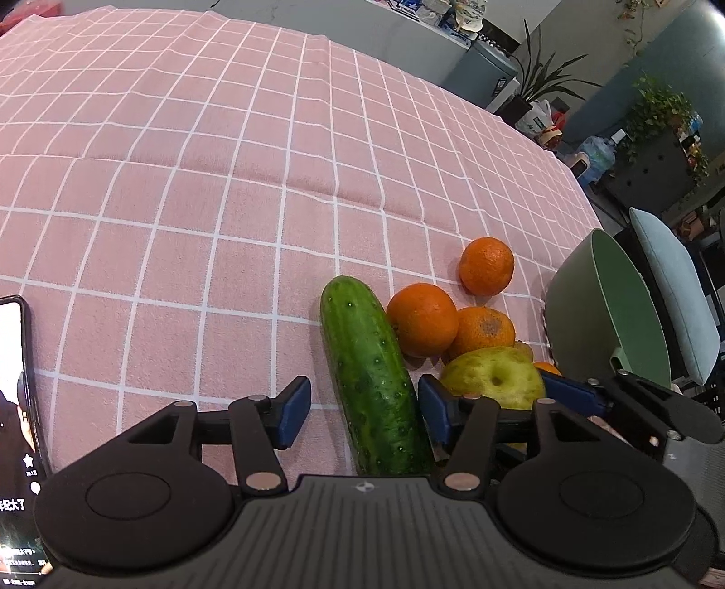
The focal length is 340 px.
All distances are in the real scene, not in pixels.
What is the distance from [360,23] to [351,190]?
1462 millimetres

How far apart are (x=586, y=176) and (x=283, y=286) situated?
2.518 m

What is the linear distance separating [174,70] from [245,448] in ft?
1.091

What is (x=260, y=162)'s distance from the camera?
0.721ft

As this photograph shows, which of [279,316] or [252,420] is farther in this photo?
[279,316]

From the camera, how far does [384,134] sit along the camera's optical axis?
1.013 feet

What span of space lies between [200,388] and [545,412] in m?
0.145

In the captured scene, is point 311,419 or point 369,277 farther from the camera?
point 369,277

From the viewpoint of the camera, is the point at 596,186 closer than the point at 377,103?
No

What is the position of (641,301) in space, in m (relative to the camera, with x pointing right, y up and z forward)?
(0.335, 0.001, 0.306)

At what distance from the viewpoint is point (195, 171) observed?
0.630 feet

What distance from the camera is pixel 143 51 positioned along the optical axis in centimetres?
22.0

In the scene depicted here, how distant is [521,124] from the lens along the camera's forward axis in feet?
5.846

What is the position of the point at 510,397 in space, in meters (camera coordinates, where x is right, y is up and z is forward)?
(0.066, -0.043, 0.138)

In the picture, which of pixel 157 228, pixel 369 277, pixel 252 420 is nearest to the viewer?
pixel 252 420

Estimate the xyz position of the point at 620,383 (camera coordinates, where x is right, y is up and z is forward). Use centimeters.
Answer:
(14.9, -4.7, 15.0)

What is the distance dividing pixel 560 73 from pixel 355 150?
215.0 centimetres

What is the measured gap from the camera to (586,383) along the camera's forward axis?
0.511 ft

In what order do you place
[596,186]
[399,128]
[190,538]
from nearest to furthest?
[190,538], [399,128], [596,186]

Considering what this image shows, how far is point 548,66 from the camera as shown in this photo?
1420 mm

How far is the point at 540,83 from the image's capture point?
4.798ft

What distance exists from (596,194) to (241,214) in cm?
295.7

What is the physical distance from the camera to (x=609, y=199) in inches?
90.64
